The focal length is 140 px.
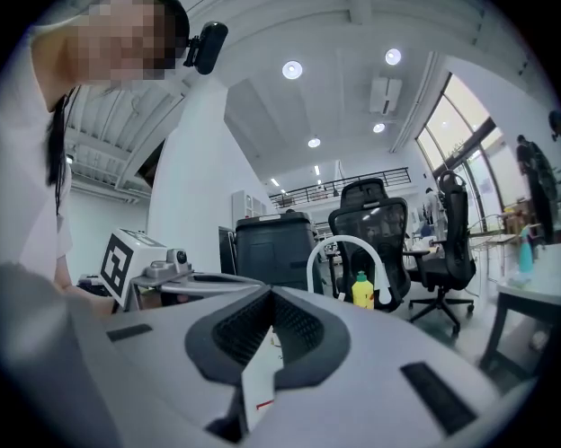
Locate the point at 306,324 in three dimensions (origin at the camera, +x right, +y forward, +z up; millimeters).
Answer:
(15, 69, -59)

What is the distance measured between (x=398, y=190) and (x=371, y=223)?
5456mm

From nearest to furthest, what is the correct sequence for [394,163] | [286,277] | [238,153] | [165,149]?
[286,277]
[165,149]
[238,153]
[394,163]

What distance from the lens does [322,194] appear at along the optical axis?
215.13 inches

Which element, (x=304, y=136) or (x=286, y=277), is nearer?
(x=286, y=277)

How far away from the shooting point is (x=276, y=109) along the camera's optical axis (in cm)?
355.7

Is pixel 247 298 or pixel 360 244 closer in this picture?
pixel 247 298

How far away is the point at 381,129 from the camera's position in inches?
152.99

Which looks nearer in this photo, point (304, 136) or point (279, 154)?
point (304, 136)

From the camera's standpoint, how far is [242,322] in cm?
7.2

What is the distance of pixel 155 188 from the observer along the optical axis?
3.442 feet

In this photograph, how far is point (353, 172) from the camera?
16.318 feet

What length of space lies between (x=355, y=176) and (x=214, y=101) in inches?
220.43

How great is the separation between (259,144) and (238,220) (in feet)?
17.203

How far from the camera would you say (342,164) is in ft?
16.801

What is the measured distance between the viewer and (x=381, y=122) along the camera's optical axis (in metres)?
3.691

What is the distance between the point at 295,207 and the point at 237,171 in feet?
10.736

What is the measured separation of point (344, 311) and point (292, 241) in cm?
74.9

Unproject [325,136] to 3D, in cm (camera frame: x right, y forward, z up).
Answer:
(176.7, 463.3, 344.0)

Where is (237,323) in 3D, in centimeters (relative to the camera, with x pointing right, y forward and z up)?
(-2.5, 6.8, -5.9)

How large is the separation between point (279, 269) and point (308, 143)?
5487mm

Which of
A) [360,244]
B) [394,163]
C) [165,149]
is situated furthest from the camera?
[394,163]

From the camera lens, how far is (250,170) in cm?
319.0
